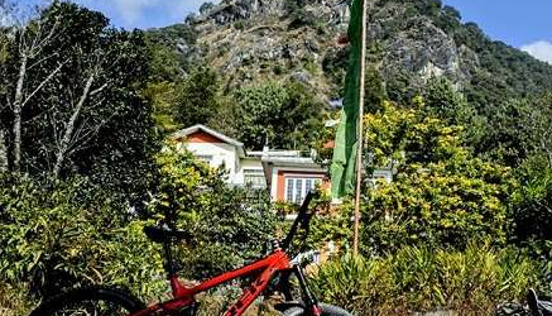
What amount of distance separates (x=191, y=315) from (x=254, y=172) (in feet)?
95.0

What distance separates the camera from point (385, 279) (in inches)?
223

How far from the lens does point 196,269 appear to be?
50.9 ft

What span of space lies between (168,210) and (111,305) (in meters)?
15.4

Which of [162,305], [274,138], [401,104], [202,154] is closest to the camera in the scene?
[162,305]

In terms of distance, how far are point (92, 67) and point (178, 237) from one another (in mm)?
16349

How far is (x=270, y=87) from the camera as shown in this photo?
45.5m

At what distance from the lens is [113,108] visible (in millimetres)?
19030

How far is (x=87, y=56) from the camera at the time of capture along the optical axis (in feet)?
62.2

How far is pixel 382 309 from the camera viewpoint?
539 centimetres

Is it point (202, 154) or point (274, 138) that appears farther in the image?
point (274, 138)

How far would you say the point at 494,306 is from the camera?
17.6 feet

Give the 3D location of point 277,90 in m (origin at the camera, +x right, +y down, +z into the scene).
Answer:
(0.19, -5.73, 44.85)

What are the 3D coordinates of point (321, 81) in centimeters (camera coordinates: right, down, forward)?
(707, -1171, 8008)

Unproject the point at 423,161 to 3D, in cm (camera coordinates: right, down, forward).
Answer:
(553, 11, 1899)

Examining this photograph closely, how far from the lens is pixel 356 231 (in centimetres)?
644

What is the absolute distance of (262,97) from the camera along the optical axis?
44.0 metres

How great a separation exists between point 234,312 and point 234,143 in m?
28.6

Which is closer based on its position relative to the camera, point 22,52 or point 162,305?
point 162,305

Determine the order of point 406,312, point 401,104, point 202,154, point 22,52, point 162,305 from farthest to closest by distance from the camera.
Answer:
1. point 401,104
2. point 202,154
3. point 22,52
4. point 406,312
5. point 162,305

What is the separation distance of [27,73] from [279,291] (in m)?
16.1

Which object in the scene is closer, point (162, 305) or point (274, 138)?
point (162, 305)

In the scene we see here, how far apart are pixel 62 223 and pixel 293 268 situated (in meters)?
4.87
